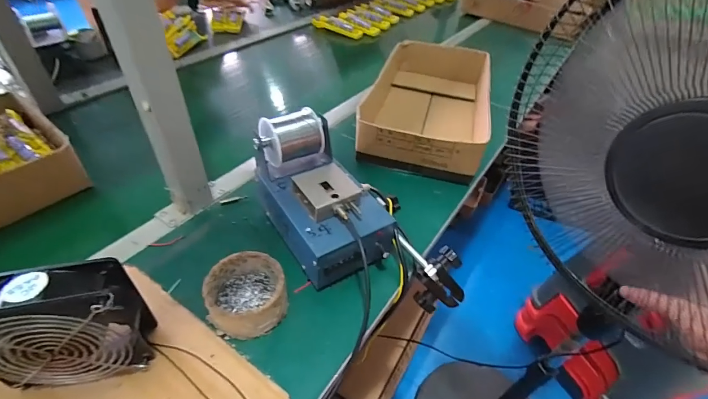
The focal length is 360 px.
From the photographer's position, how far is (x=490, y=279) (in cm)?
135.0

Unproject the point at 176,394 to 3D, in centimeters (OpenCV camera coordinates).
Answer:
(-16.8, 18.4, 33.8)

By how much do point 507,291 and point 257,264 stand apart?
114.1cm

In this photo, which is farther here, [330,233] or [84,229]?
[84,229]

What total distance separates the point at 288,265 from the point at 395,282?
14.1 centimetres

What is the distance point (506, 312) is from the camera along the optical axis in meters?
1.27

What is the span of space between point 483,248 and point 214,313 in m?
1.22

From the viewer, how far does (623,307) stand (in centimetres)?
46.3

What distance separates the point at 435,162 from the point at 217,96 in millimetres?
931

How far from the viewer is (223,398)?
0.34 m

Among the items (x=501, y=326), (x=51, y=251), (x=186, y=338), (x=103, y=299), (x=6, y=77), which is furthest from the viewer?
(x=501, y=326)

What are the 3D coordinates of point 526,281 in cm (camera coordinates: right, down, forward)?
(62.1, 29.4, 128.9)

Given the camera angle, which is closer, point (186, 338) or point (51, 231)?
point (186, 338)

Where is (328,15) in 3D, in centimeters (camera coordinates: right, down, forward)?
(-8.4, -60.4, 117.5)

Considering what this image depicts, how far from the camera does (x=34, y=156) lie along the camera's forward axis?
1.600 ft

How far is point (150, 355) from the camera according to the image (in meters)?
0.35

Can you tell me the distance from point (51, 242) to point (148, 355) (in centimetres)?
29.9

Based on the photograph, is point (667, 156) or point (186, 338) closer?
point (667, 156)

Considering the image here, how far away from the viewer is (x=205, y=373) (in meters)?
0.35

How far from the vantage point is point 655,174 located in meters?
0.32

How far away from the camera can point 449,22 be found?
2.00 metres

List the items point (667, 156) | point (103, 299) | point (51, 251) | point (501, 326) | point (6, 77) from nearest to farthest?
point (103, 299) < point (667, 156) < point (51, 251) < point (6, 77) < point (501, 326)

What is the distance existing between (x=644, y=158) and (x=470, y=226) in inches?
45.19
